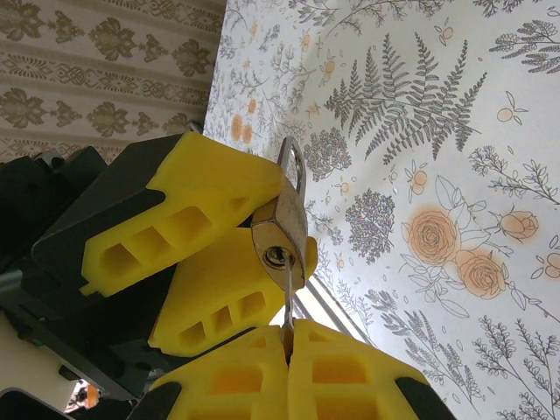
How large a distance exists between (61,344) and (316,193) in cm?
27.6

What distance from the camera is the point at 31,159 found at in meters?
0.120

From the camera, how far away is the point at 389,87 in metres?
0.275

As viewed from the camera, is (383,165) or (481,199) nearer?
(481,199)

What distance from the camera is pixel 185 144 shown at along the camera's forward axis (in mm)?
108

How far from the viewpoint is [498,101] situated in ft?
0.672

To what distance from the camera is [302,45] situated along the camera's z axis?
0.376 metres

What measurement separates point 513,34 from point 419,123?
0.075m

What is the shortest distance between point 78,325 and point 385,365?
0.102m

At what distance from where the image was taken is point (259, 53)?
460 mm

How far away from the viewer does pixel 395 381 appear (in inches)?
2.43

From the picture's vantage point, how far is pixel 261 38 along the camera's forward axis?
0.458 meters

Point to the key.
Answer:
(288,296)

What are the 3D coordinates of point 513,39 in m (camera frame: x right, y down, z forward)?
(0.135, -0.099, 0.198)

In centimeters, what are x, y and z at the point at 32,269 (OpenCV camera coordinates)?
(-7.0, 1.7, 9.4)

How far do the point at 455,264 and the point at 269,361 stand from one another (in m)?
0.198

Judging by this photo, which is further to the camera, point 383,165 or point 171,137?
point 383,165

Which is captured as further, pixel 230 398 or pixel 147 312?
pixel 147 312
